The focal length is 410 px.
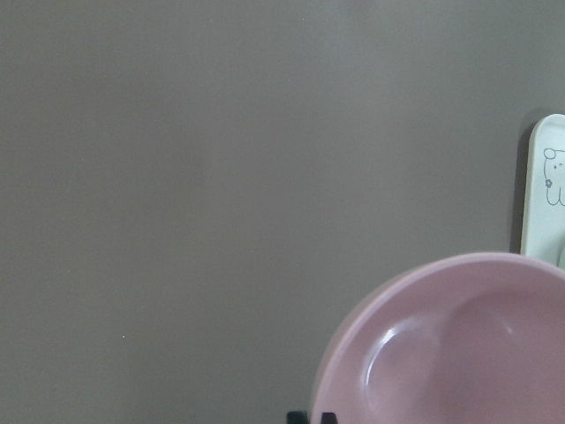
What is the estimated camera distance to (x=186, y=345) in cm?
33.9

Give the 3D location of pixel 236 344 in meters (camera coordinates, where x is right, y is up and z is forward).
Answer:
(-0.040, -0.111, 0.352)

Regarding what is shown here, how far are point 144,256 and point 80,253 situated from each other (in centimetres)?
4.6

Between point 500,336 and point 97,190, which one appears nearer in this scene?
point 500,336

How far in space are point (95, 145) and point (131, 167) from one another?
0.100 feet

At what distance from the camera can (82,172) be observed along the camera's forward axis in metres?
0.31

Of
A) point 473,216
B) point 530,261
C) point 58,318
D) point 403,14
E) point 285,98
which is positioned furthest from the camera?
point 473,216

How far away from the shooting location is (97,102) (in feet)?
1.02

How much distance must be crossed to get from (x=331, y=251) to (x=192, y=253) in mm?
125

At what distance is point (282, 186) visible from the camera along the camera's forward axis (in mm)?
361

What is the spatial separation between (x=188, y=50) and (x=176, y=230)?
0.480 feet

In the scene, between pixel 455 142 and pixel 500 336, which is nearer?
pixel 500 336

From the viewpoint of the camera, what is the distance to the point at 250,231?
1.158 ft

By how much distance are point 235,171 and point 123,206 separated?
3.67 inches

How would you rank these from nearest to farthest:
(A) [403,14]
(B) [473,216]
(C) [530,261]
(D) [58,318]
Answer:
(C) [530,261], (D) [58,318], (A) [403,14], (B) [473,216]

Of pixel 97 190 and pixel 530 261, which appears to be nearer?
pixel 530 261

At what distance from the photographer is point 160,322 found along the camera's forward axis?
1.087ft

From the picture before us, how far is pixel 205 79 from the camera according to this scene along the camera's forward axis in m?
0.34

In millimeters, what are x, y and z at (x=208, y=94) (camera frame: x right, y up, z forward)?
(-61, 99, 339)

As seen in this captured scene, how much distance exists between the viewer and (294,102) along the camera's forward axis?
1.190 feet

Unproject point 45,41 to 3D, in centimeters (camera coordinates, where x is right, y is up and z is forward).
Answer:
(-17.4, 12.7, 30.0)

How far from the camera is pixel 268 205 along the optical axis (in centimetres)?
35.8

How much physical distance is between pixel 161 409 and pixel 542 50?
1.736ft
